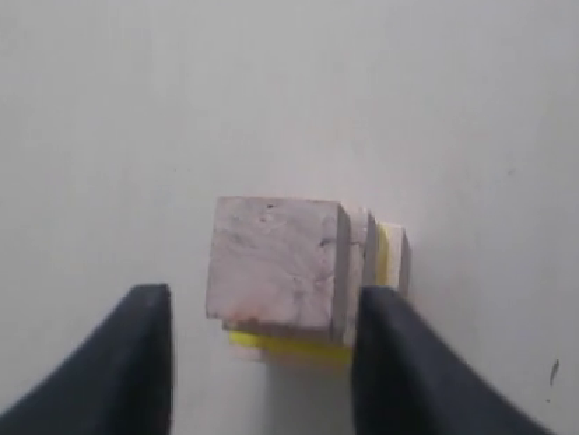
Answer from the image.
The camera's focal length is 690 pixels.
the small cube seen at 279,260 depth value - 21 centimetres.
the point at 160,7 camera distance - 49 centimetres.
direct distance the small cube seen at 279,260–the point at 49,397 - 13 centimetres.
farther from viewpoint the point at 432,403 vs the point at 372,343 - The point at 372,343.
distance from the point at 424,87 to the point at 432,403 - 38 centimetres.
